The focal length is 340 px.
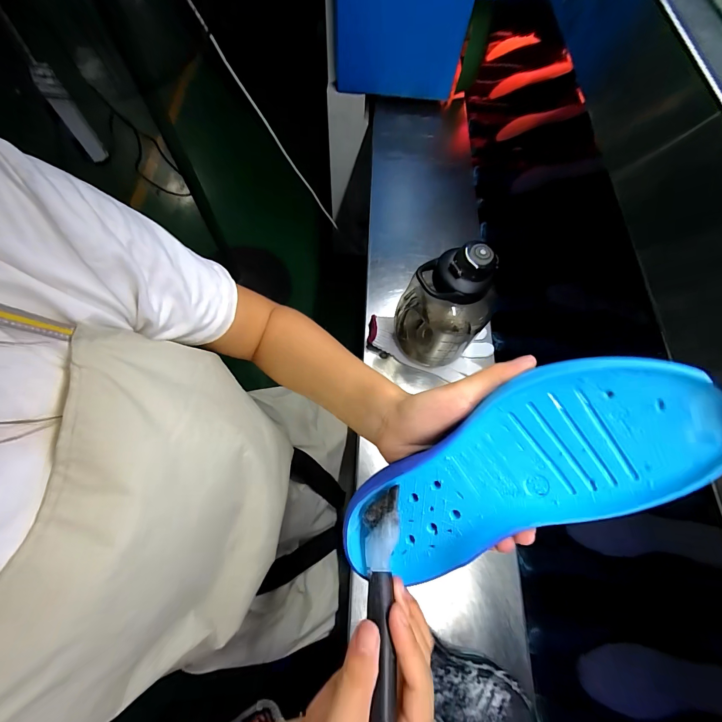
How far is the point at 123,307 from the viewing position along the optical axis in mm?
203

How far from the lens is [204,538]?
23.6 centimetres

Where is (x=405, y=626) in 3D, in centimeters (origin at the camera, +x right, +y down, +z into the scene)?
(2.6, 15.5, 19.7)

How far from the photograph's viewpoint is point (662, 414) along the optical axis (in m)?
0.18

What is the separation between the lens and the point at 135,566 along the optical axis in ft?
0.58

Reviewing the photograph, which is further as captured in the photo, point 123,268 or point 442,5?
point 442,5

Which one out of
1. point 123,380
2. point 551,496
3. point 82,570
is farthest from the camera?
point 551,496

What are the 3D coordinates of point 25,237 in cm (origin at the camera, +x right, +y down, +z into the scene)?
(-15.4, -5.7, 15.6)

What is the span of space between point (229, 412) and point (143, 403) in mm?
82

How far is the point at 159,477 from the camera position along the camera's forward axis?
185 millimetres

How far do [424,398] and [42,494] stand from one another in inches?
8.24

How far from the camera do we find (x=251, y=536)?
11.68 inches

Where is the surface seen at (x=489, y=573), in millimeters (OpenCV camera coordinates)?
(182, 301, 480)

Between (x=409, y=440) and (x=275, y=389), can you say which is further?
(x=275, y=389)

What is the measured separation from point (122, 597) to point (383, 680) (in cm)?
14.8

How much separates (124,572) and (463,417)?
0.678ft

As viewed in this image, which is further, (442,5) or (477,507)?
(442,5)

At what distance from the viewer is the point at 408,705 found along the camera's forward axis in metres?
0.19

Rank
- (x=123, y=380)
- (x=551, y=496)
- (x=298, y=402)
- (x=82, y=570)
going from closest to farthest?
(x=82, y=570), (x=123, y=380), (x=551, y=496), (x=298, y=402)

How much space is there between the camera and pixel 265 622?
40.1 cm

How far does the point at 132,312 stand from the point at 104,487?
4.03 inches

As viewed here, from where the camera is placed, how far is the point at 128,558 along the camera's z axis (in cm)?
16.8

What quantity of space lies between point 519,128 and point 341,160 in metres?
0.54
